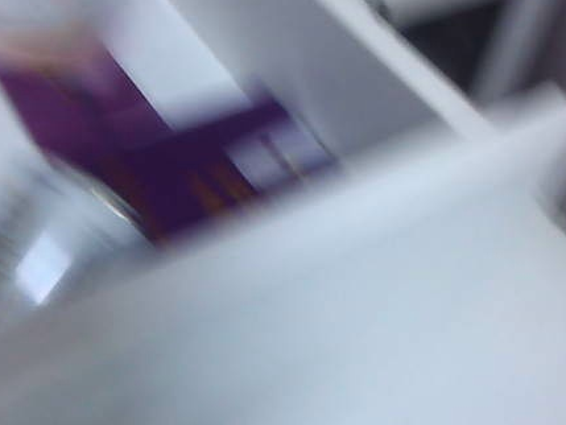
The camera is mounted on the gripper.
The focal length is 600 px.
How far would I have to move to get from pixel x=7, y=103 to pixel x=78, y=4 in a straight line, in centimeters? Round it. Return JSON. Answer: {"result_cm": 12}
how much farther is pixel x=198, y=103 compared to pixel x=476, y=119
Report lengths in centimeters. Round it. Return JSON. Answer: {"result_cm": 14}
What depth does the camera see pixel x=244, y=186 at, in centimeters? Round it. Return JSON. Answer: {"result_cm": 36}
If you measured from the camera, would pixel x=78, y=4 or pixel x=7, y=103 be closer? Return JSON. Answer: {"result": "pixel x=7, y=103"}
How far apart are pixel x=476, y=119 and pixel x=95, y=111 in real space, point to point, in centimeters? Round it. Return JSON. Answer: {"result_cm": 25}
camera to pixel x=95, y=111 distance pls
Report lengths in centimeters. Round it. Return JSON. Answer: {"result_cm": 41}
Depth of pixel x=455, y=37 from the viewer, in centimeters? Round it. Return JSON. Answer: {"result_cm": 83}
